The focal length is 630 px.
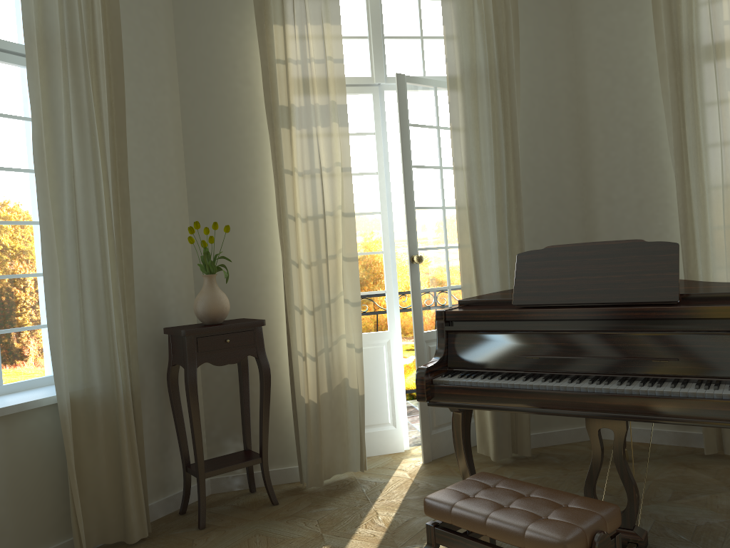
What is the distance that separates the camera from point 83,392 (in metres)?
3.26

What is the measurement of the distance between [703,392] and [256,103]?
3080 millimetres

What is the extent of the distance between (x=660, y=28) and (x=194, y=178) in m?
3.19

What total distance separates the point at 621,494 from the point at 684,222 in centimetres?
176

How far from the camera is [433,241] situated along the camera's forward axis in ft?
14.8

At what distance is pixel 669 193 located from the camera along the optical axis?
14.2 ft

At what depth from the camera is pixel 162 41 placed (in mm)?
3943

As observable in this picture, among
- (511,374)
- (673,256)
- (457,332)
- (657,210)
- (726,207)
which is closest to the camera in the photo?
(673,256)

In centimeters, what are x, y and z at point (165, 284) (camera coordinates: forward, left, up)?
(387, 122, -6)

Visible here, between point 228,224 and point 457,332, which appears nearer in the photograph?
point 457,332

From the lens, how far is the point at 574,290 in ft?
9.39

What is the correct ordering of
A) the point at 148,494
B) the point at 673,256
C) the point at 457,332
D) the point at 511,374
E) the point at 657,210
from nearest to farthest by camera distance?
the point at 673,256 → the point at 511,374 → the point at 457,332 → the point at 148,494 → the point at 657,210

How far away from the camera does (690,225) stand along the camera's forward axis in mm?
4096

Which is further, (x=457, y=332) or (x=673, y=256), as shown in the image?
(x=457, y=332)

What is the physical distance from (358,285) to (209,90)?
5.19 ft

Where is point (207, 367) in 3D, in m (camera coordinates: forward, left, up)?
(4.08, 1.02, -0.60)

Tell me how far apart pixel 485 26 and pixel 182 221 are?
2.41 m

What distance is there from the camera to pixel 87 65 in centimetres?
327

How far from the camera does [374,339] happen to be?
15.2ft

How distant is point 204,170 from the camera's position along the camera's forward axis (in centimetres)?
407

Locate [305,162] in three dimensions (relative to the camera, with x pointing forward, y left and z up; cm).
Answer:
(402, 38, 71)

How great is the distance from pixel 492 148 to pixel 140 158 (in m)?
2.28

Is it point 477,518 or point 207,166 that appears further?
point 207,166
